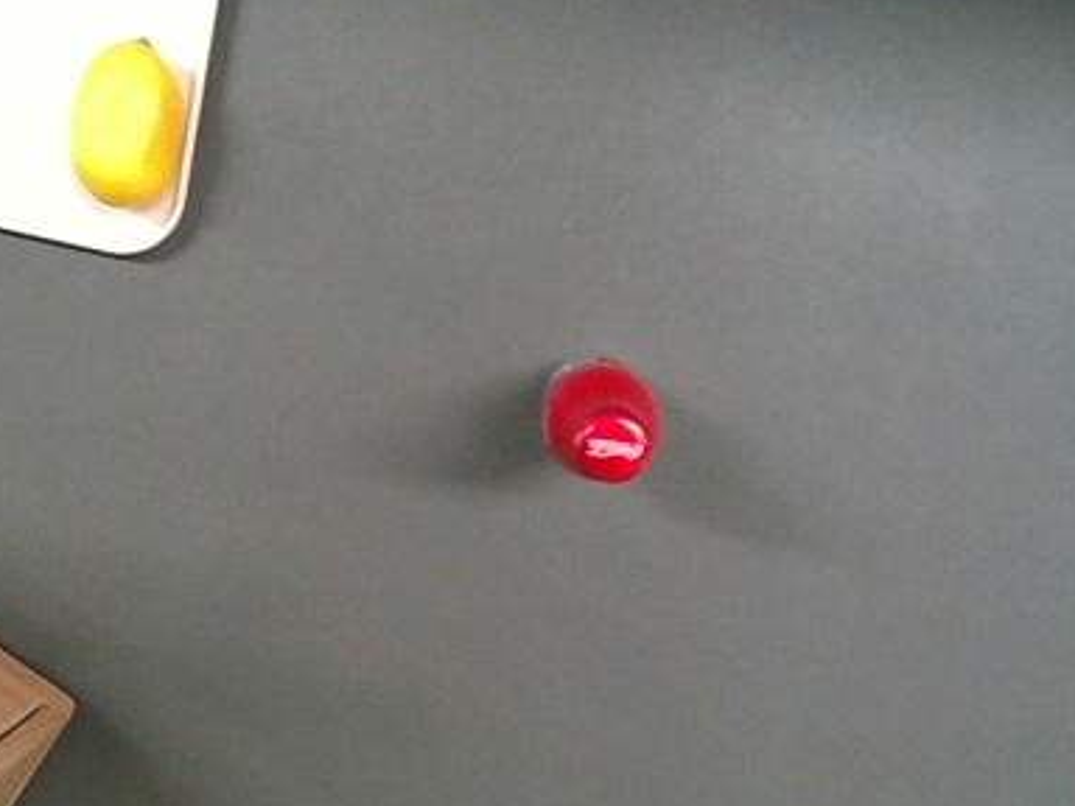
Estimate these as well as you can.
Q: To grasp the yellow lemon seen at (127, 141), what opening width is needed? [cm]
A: I'd say 5.4 cm.
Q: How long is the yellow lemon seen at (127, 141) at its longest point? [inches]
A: Roughly 3.1 in.
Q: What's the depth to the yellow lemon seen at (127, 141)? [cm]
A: I'd say 53.4 cm.
